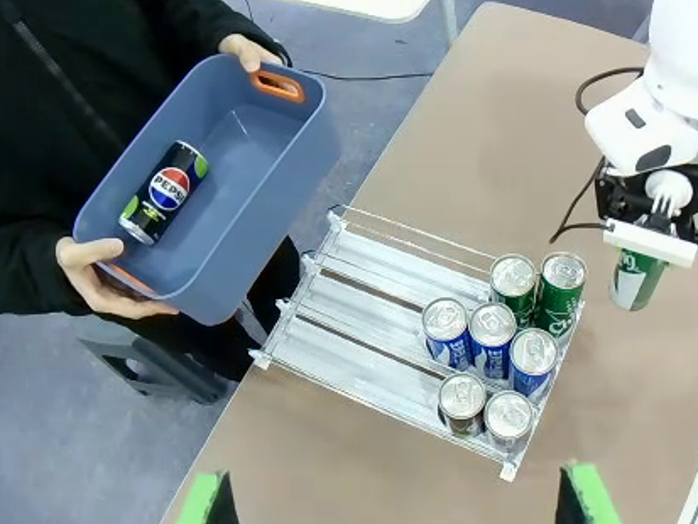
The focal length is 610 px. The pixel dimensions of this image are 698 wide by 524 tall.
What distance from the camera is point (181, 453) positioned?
1740 mm

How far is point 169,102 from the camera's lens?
676 mm

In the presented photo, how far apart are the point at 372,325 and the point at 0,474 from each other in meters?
1.778

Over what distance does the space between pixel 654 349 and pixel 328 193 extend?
1.472 metres

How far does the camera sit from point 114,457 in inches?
70.12

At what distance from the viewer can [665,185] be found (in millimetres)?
435

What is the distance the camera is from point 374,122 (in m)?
2.171

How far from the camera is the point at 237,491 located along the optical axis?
757 mm

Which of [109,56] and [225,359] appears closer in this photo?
[109,56]

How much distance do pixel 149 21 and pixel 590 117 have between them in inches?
23.20

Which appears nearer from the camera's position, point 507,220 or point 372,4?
point 507,220

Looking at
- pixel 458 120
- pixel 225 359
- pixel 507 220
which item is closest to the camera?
pixel 507 220

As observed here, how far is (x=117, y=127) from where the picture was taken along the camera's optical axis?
0.707 m

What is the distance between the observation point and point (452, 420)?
63.3cm

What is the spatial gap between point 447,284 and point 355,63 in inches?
66.99

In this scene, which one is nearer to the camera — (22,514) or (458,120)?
(458,120)

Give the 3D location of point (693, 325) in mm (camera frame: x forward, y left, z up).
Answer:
(711, -455, -81)

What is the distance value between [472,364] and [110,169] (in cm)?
50.8

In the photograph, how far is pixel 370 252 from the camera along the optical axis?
0.865 m

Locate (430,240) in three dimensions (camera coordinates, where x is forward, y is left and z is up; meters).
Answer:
(0.855, -0.114, 0.030)

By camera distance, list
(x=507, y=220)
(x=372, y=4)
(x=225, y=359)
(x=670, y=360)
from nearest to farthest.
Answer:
(x=670, y=360) < (x=507, y=220) < (x=372, y=4) < (x=225, y=359)

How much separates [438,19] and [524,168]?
169.0 cm

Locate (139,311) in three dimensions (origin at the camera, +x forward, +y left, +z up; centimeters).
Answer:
(61.7, 22.3, -5.1)
